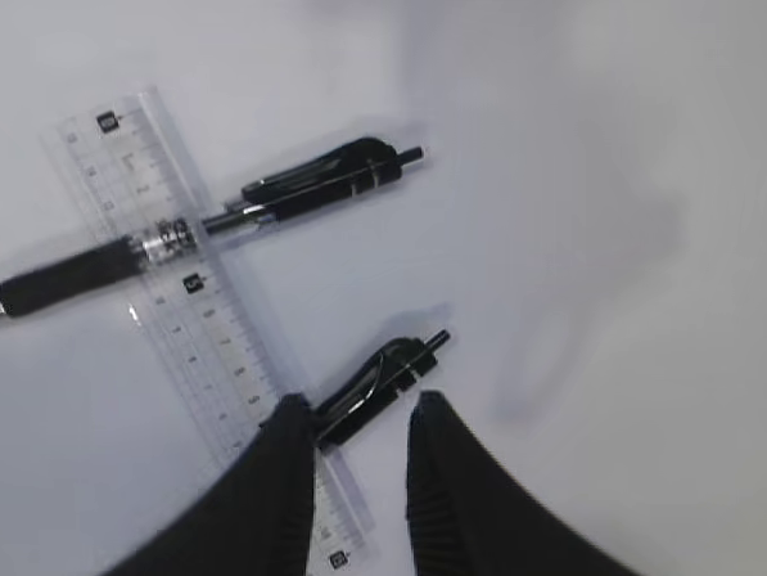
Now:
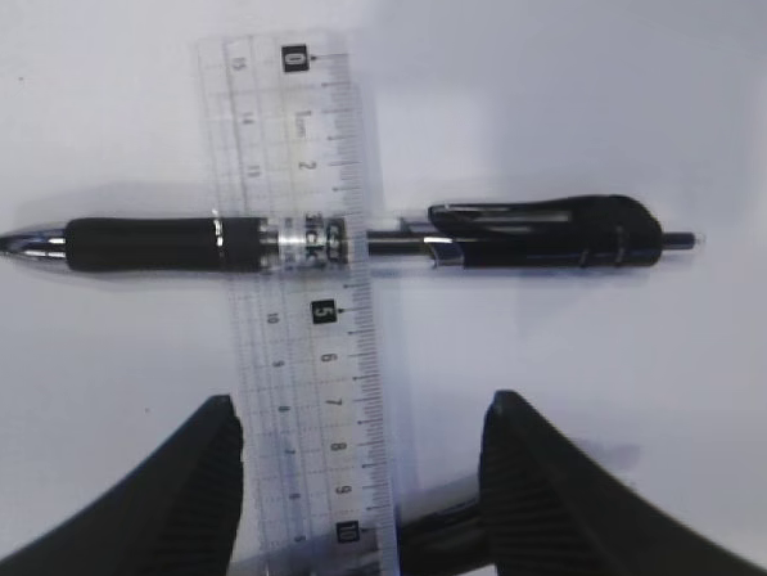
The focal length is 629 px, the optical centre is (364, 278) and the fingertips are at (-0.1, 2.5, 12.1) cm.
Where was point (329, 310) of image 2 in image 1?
[197, 281]
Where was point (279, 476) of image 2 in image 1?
[207, 406]
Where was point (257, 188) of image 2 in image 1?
[115, 216]
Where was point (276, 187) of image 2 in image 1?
[127, 211]
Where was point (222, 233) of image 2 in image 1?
[105, 255]
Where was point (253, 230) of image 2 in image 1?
[124, 246]
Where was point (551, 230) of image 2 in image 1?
[328, 177]
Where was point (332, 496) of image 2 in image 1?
[248, 407]
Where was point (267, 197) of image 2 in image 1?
[124, 220]
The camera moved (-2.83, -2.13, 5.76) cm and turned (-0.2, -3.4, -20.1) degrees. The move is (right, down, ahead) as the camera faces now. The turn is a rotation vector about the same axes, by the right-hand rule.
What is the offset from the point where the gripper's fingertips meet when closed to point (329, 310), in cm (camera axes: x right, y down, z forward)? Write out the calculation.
Match in image 1: (197, 281)
Lens distortion: small
Corrected for the turn = (197, 281) rotated by (0.2, 3.4, 20.1) degrees = (245, 228)
Shift in x = 245 − 329 = -84 px
Pixels from centre = 245 − 364 = -119 px
Depth = (focal length × move right − pixels from centre × move ahead) / shift = (629 × (-2.83) − (-119) × 5.76) / (-84) = (-1780.07 − (-685.44)) / (-84) = -1094.63 / (-84) = 13.0 cm
Right of the camera = (x − centre x) × depth / focal length = (329 − 364) × 13.0 / 629 = -0.7 cm
Down from the camera = (y − centre y) × depth / focal length = (310 − 278) × 13.0 / 629 = 0.7 cm
Offset = (right, down, depth) − fingertips = (-0.7, 0.7, 13.0) − (-0.1, 2.5, 12.1) = (-0.6, -1.8, 0.9) cm
Between the fingers? no
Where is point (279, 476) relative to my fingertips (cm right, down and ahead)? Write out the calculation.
Match in image 1: (207, 406)
Lens distortion: small
Corrected for the turn = (207, 406) rotated by (0.2, 3.4, 20.1) degrees = (212, 348)
Shift in y = 348 − 476 = -128 px
Pixels from centre = 348 − 278 = 70 px
Depth = (focal length × move down − pixels from centre × move ahead) / shift = (629 × (-2.13) − 70 × 5.76) / (-128) = (-1339.77 − 403.2) / (-128) = -1742.97 / (-128) = 13.6 cm
Right of the camera = (x − centre x) × depth / focal length = (279 − 364) × 13.6 / 629 = -1.8 cm
Down from the camera = (y − centre y) × depth / focal length = (476 − 278) × 13.6 / 629 = 4.3 cm
Offset = (right, down, depth) − fingertips = (-1.8, 4.3, 13.6) − (-0.1, 2.5, 12.1) = (-1.7, 1.8, 1.5) cm
Between the fingers? no
